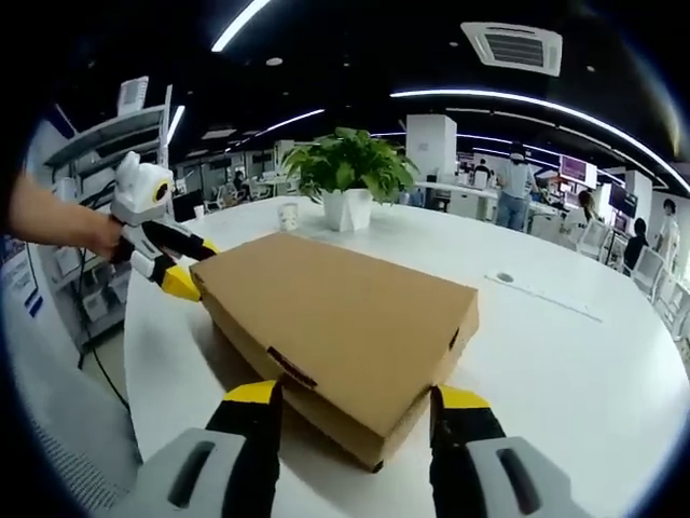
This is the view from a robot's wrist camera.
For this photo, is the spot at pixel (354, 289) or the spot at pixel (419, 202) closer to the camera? the spot at pixel (354, 289)
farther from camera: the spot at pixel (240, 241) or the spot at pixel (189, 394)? the spot at pixel (240, 241)
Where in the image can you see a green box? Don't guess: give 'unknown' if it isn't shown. unknown
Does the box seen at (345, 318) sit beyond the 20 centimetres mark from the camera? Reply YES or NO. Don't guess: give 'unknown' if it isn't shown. NO
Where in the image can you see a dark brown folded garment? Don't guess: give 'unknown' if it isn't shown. unknown
